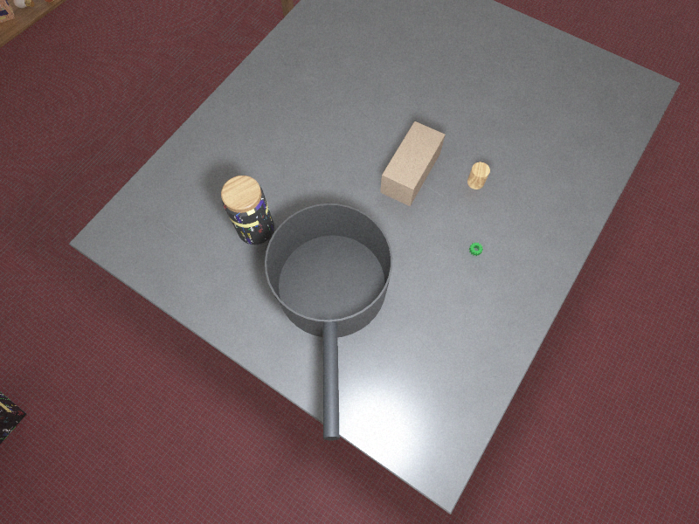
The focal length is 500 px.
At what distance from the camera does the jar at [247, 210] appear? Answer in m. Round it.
0.80 m
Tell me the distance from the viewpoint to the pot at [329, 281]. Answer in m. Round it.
0.89 m
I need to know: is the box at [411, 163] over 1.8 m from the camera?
Nope
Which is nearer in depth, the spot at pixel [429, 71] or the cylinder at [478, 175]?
The cylinder at [478, 175]
